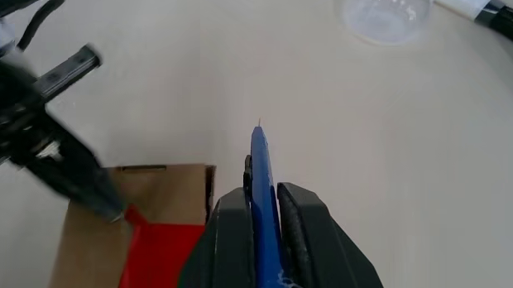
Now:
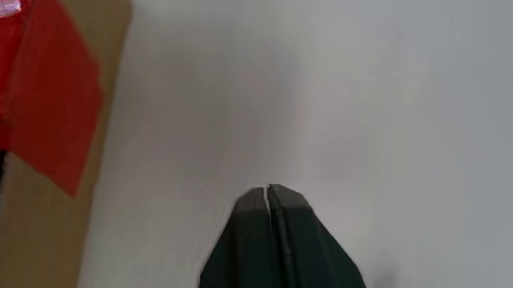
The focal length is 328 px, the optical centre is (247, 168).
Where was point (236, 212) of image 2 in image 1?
on the gripper
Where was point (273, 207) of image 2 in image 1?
on the gripper
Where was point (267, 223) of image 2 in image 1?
on the gripper
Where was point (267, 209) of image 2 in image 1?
on the gripper
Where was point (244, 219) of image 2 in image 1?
on the gripper
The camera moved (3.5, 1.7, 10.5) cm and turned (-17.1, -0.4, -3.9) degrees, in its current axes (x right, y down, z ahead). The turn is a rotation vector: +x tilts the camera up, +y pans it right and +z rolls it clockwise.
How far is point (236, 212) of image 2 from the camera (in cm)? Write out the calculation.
In image 1: it moves with the camera, so can't triangulate
Depth ≈ 7.7 cm
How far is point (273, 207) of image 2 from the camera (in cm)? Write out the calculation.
In image 1: it moves with the camera, so can't triangulate
Depth ≈ 7.4 cm
